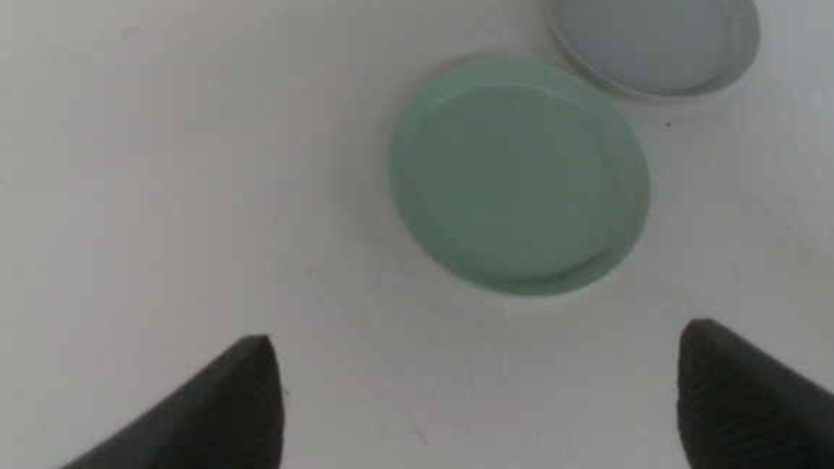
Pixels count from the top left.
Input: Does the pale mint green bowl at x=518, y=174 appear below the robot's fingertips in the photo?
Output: no
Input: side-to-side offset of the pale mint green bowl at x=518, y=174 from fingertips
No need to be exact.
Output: 36 mm right
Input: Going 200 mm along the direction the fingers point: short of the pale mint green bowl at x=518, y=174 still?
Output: yes
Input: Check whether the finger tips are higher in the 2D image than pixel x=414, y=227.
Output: no
